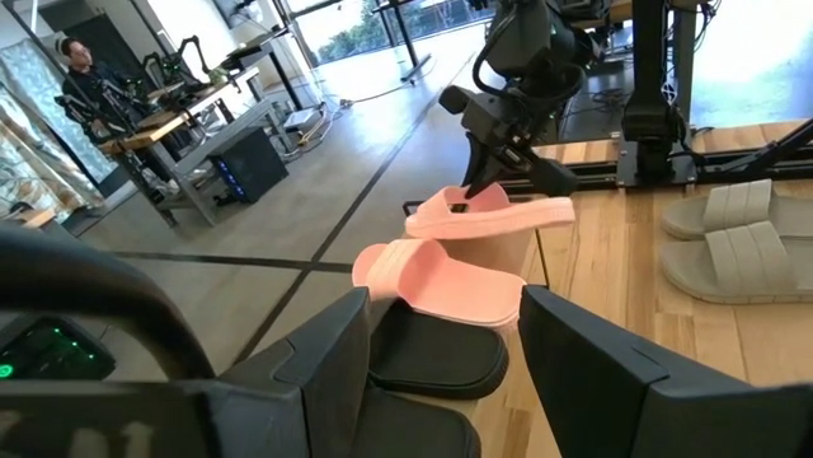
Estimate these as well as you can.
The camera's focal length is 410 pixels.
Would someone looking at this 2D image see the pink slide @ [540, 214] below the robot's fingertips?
no
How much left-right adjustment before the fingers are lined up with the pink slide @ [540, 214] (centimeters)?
right by 11.9 centimeters
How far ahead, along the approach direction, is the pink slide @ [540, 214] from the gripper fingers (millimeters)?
295 millimeters
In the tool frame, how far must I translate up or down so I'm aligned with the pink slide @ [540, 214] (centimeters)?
down by 6.7 centimeters
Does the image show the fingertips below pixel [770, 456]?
no
